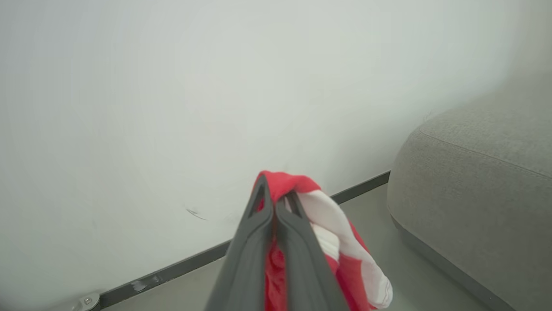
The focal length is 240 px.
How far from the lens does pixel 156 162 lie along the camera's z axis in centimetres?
56.2

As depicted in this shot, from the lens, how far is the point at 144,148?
541mm

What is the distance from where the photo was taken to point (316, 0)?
563 mm

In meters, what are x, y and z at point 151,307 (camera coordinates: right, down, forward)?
(-0.337, 0.410, 0.605)

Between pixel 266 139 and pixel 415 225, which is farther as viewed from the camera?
pixel 266 139

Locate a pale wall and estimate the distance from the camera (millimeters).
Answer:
(162, 77), 507 millimeters

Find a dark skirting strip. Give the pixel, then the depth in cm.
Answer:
(186,264), 68.6 cm

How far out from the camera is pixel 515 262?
1.104ft

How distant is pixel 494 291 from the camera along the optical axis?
0.38 meters

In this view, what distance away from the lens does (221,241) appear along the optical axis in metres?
0.71

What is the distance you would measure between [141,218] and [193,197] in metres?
0.14

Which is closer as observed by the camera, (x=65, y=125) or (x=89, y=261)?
(x=65, y=125)

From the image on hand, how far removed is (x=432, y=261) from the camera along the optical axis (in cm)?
54.0

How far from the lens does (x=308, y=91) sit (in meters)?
0.65

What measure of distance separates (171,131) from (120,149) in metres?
0.12

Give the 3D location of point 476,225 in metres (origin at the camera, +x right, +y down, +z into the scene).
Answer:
(0.347, 0.121, 0.384)

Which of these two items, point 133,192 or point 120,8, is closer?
point 120,8

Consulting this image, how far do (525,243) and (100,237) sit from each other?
85.1 centimetres

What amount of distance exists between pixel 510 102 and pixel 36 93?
3.070 feet
